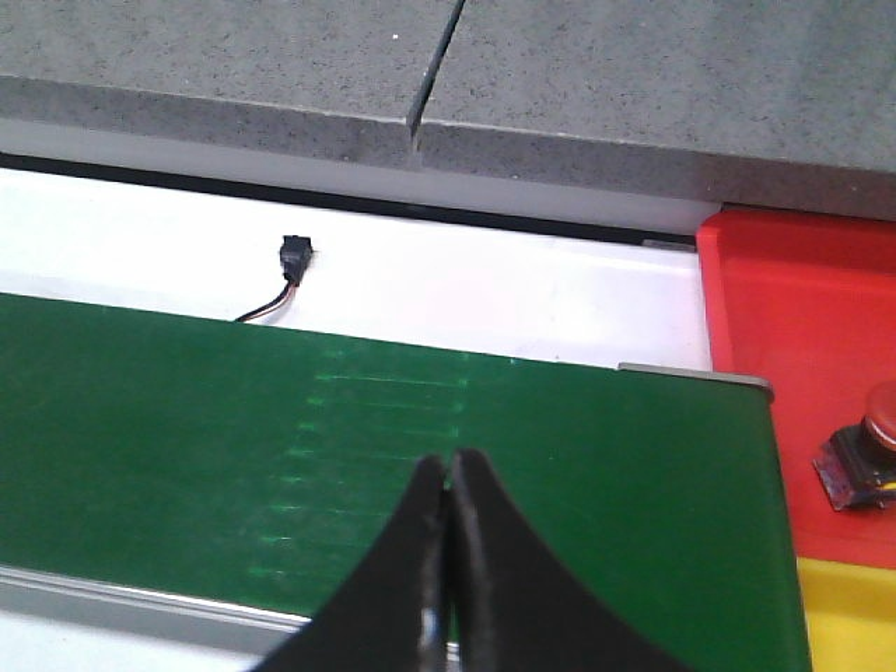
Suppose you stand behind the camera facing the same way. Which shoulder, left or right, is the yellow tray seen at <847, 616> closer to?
right
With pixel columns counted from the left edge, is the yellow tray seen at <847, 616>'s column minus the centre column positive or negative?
positive
